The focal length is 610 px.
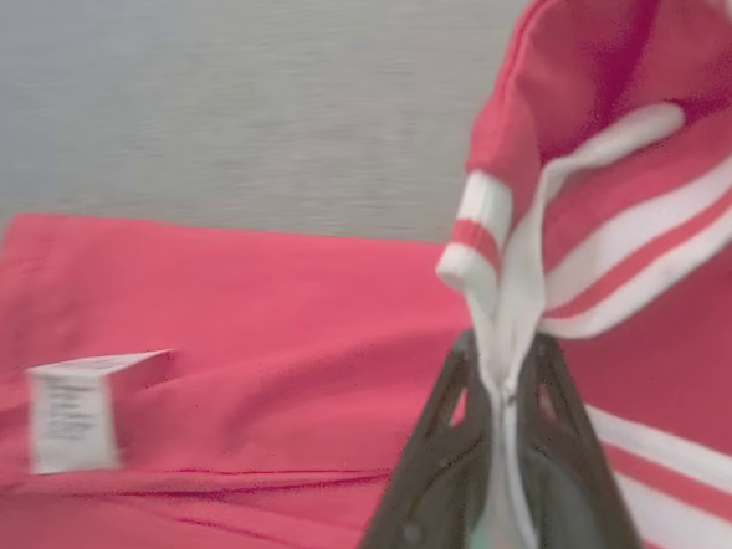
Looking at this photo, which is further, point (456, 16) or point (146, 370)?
point (456, 16)

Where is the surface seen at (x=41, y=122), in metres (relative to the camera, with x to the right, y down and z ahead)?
(-0.147, -0.070, 0.318)

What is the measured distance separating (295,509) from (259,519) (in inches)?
0.42

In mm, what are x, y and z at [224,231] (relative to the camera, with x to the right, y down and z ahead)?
(-54, -16, 255)

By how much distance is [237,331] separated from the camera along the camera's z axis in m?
0.230

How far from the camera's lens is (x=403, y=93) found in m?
0.266

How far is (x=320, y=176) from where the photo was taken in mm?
256

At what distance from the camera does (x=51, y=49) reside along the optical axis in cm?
34.6

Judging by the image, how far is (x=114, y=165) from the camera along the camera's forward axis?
0.290 m

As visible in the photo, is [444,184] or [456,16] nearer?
[444,184]

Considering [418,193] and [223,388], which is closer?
[223,388]

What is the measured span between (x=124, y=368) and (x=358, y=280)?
0.080 metres

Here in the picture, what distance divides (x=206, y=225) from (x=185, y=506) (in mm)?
108

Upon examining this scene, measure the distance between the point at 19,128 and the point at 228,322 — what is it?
164 mm

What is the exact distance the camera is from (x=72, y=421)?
8.39 inches

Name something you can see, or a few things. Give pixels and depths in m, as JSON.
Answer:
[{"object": "label", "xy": [72, 409], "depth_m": 0.213}, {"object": "red garment", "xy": [233, 434], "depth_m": 0.208}]

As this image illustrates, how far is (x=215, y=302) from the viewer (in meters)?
0.240

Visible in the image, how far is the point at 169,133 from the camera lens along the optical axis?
291 millimetres
